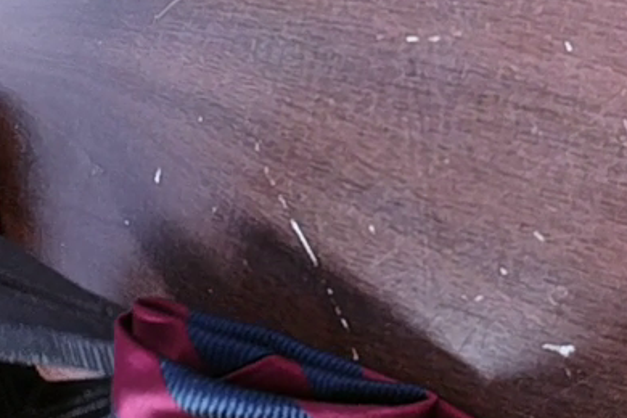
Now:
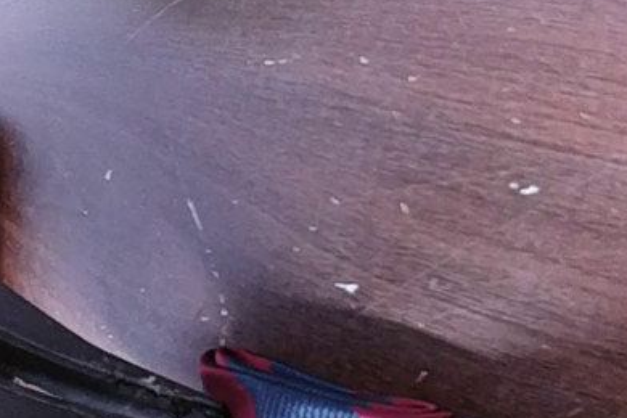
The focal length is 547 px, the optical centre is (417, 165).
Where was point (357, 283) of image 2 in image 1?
[575, 345]
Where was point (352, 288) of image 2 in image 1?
[568, 351]
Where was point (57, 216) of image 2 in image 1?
[84, 222]
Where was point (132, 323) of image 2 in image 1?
hidden
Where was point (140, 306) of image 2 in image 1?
hidden
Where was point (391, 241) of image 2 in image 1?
[626, 293]
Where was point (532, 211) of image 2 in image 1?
out of view
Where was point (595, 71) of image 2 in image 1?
out of view
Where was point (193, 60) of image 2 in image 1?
[283, 29]
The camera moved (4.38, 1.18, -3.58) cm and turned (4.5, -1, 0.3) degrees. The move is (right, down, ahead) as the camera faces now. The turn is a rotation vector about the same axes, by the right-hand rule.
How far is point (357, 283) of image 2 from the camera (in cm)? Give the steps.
Same point in image 1: (575, 345)
Lens distortion: too large to triangulate
Estimated depth ≈ 12.4 cm
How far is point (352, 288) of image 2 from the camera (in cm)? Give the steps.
Same point in image 1: (568, 351)
Lens distortion: too large to triangulate
Estimated depth ≈ 12.4 cm
